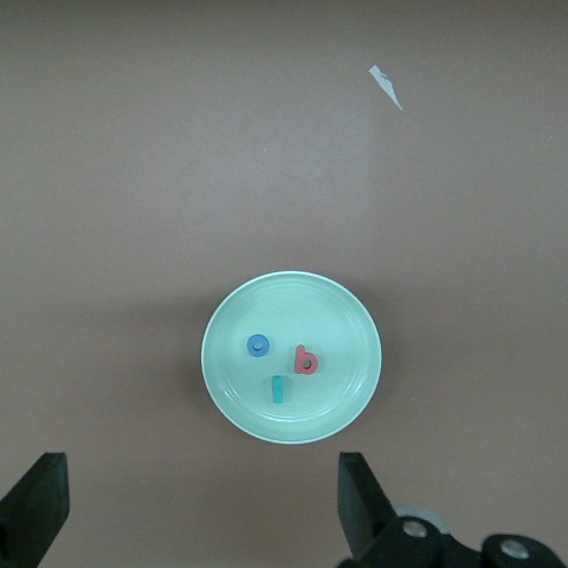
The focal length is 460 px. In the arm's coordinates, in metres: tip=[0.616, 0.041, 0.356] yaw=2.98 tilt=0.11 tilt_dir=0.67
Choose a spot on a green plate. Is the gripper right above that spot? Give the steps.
Green plate: at (312, 322)
Where the gripper would land: (247, 292)
Offset right in the picture: about 0.072 m
Offset up in the picture: about -0.036 m
Picture right, in the arm's axes = (cos(yaw), sin(yaw)) = (cos(2.98), sin(2.98)) = (-0.987, 0.161)
Picture up, in the arm's axes = (-sin(yaw), cos(yaw)) = (-0.161, -0.987)
Move = offset right * picture right + offset up * picture up = 0.072 * (-0.987, 0.161) + (-0.036) * (-0.161, -0.987) = (-0.065, 0.047) m
Target = tip + move = (0.616, 0.041) + (-0.065, 0.047) = (0.551, 0.088) m
Length of the move = sqrt((-0.065)^2 + 0.047^2) = 0.080 m
Lined up (within 0.02 m)? 0.080 >= 0.02, so no
